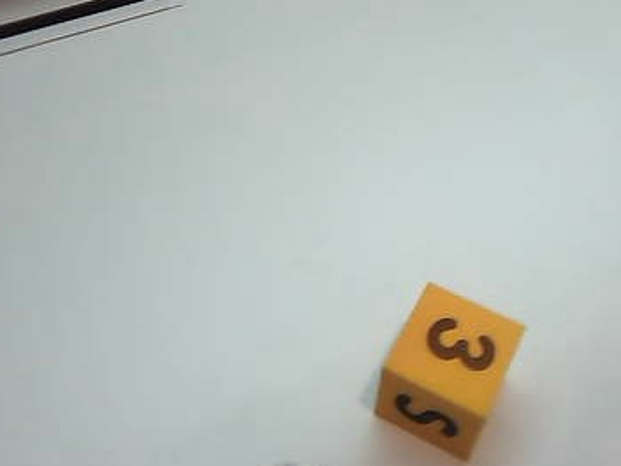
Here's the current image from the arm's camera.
Check this for me: is the yellow block located at (452, 350) narrower than 2 centimetres?
Answer: no
Horizontally speaking, does the yellow block located at (452, 350) need to move left or right to be in the middle of the image?
Answer: left
